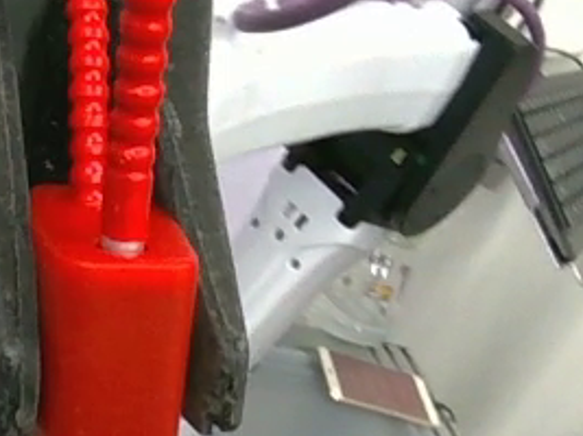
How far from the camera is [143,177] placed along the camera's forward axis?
0.11 m

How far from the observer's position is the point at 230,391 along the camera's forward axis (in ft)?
0.39

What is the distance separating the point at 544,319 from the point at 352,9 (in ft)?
4.29

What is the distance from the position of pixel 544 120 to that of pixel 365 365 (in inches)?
14.68

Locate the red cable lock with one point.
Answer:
[114,345]

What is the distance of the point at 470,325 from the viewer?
1579mm

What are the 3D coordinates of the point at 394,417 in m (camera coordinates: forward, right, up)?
(1.048, 0.109, -0.219)

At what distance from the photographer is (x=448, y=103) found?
470mm

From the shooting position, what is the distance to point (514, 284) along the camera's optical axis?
5.081 ft

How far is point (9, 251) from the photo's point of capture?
0.366 feet

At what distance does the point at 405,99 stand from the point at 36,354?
35.4cm

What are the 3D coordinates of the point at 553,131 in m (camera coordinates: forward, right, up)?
(0.848, 0.211, 0.068)

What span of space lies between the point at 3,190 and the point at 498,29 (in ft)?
1.22

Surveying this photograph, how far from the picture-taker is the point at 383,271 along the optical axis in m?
1.12

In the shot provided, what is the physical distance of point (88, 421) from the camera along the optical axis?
4.25 inches

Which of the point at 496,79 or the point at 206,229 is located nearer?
the point at 206,229
